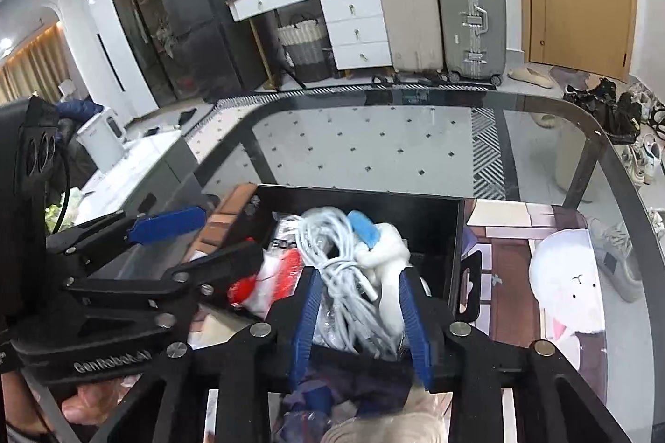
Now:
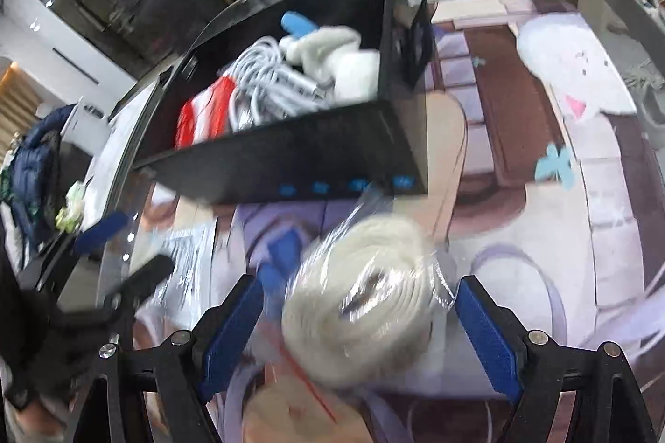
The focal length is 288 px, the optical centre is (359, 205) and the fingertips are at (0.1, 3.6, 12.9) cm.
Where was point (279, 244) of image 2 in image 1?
[313, 394]
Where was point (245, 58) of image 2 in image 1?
[317, 232]
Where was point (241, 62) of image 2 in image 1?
[311, 234]
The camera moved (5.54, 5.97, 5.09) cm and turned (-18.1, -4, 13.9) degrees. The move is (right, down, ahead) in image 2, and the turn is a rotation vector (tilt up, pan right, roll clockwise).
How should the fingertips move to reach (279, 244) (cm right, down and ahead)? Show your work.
Match in image 1: (313, 394)
Lens distortion: noticeable, but triangulation still works here
Without the rotation = (313, 394) rotated by (18.1, 4, -13.9) degrees = (368, 286)
Disparity in x = 368 - 279 = 89 px
Pixels from centre = 368 - 359 = 9 px
Depth = (focal length * move right - pixels from centre * move ahead) / disparity = (288 * 5.54 - 9 * 5.09) / 89 = (1595.52 - 45.81) / 89 = 1549.71 / 89 = 17.4 cm
Right of the camera ≈ -5.0 cm
Down from the camera ≈ 2.4 cm
From the fingertips = (right, down, depth) - fingertips = (-5.0, 2.4, 17.4) - (0.1, 3.6, 12.9) = (-5.1, -1.2, 4.5) cm
Between the fingers? no
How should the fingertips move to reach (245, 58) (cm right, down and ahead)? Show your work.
Match in image 1: (317, 232)
Lens distortion: too large to triangulate
Depth by eye ≈ 17.5 cm
Right of the camera ≈ -8.2 cm
Down from the camera ≈ -10.5 cm
From the fingertips = (right, down, depth) - fingertips = (-8.2, -10.5, 17.5) - (0.1, 3.6, 12.9) = (-8.3, -14.1, 4.6) cm
Between the fingers? no
